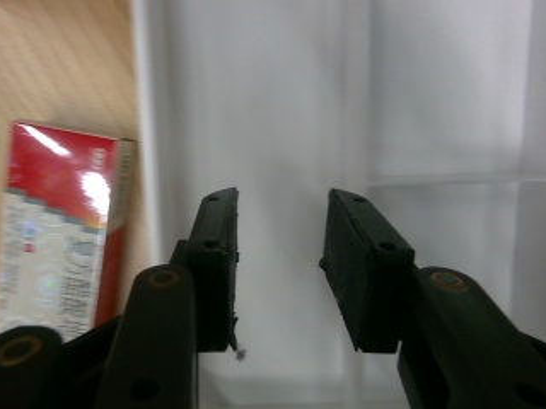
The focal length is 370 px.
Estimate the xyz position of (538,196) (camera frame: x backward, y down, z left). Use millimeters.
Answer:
(-166, -3, -113)

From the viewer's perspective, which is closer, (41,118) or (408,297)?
(408,297)

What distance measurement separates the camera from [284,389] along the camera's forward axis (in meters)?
0.175

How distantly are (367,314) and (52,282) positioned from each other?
11.9 cm

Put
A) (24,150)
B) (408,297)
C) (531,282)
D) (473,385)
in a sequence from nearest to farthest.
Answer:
(473,385)
(408,297)
(24,150)
(531,282)

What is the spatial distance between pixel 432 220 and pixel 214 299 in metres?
0.125

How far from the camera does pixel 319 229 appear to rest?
16.5 centimetres

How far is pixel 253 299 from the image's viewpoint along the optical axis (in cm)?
16.7

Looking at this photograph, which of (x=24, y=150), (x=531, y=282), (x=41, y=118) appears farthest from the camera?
(x=531, y=282)

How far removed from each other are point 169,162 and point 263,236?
0.051 m

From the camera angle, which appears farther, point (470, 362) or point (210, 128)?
point (210, 128)

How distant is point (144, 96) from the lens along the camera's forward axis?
0.489 feet

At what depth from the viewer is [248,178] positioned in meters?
0.159

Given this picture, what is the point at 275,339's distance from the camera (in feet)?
0.559

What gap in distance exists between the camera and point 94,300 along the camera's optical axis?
0.137 m

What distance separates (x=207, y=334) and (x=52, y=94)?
129mm

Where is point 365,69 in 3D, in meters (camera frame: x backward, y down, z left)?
(-0.156, -0.056, -0.038)

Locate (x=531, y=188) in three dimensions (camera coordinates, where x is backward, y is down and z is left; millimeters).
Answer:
(-167, -7, -111)

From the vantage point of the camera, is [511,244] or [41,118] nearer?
[41,118]

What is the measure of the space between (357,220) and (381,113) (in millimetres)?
87

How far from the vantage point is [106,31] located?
0.146 metres

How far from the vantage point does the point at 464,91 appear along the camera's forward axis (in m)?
0.161
